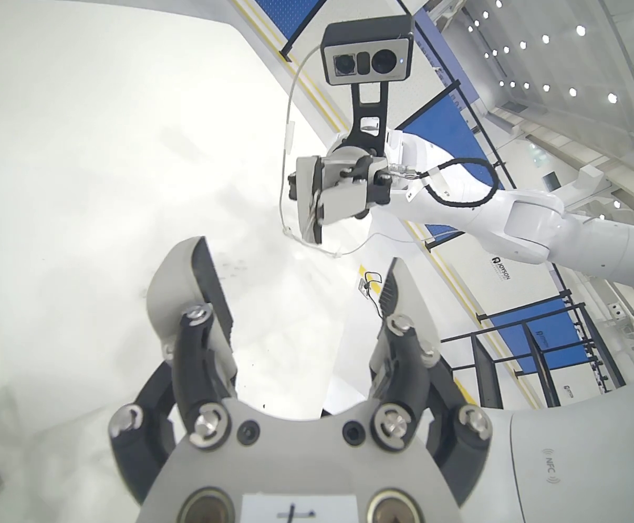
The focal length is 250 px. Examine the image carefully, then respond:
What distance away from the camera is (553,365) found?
3.587m

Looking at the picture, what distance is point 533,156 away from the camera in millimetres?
4250

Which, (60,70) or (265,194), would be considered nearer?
(60,70)

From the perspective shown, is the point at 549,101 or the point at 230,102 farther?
the point at 549,101

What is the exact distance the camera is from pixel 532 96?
15.027 feet

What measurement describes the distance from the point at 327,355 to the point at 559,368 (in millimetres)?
5462

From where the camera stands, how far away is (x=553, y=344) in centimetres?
355.7

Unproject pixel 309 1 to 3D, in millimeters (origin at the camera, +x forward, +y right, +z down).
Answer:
(2435, -76, -2706)

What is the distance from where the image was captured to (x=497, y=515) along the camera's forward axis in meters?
0.269

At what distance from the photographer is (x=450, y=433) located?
7.1cm

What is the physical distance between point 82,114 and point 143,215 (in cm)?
12.0

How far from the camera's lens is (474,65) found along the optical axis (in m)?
4.570

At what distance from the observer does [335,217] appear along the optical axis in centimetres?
17.0

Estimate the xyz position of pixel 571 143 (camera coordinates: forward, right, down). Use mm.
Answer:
(4137, 4405, -2044)

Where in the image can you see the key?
(311, 225)

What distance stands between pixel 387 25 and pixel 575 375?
593.2 centimetres

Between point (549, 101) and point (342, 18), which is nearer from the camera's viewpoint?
point (342, 18)

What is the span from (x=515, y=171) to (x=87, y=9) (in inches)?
224.95
